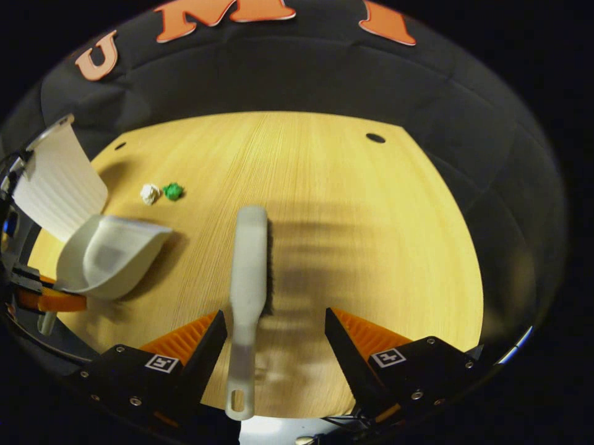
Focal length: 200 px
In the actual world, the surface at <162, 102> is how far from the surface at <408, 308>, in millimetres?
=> Around 798 millimetres, point to point.
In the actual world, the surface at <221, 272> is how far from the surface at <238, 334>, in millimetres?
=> Around 101 millimetres, point to point.
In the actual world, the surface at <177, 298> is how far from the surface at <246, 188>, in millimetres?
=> Around 207 millimetres, point to point.
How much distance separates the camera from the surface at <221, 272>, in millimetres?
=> Estimated at 216 millimetres.
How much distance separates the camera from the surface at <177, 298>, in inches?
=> The surface at <177, 298> sits about 7.5 inches away.
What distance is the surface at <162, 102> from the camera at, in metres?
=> Around 0.400 metres.
